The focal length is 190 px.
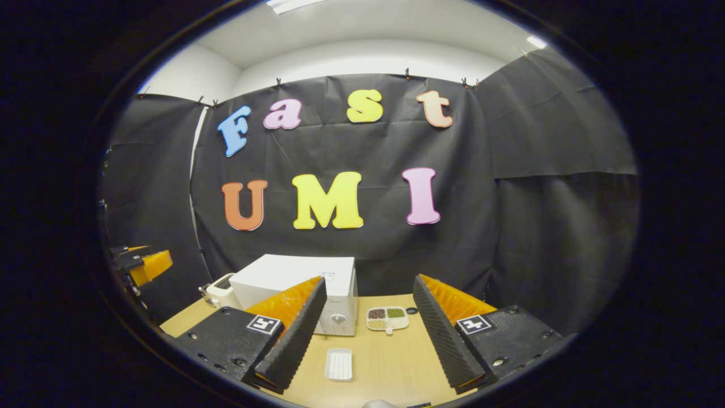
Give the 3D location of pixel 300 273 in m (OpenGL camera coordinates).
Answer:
(-0.216, -0.250, -0.548)

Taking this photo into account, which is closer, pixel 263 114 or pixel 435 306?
pixel 435 306

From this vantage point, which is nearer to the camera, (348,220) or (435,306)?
(435,306)

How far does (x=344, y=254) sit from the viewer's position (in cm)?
89.1

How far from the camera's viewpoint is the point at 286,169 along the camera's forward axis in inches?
34.55

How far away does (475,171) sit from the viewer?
0.841 meters

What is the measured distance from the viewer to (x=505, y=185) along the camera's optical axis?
746 mm

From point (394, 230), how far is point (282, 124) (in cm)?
88.7

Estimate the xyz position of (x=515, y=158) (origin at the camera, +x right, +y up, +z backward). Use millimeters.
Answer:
(746, 277, -643)

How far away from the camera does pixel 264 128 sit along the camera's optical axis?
83.3 centimetres

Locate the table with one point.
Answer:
(391, 362)

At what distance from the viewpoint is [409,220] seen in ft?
2.855

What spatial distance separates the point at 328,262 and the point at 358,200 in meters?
0.376

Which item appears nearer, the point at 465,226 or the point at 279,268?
the point at 279,268

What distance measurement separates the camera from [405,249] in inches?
34.48

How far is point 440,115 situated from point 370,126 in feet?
1.369

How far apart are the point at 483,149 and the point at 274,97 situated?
50.41 inches

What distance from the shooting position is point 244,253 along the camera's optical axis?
88.4 cm
